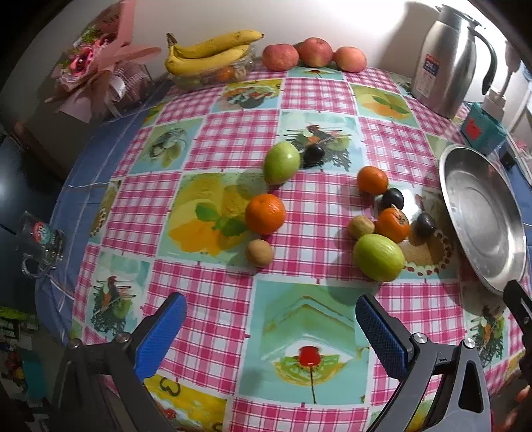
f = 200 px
To push the green fruit near x=381, y=260 toward the small brown fruit near x=259, y=252, which side of the green fruit near x=381, y=260 does my hand go on, left or right, from the camera's view? Answer in JSON.
=> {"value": "right"}
In image terms, which way, left or right, should the gripper shift to go from the green fruit near x=381, y=260 over to the small brown fruit near x=259, y=252? Answer in JSON.
=> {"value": "left"}
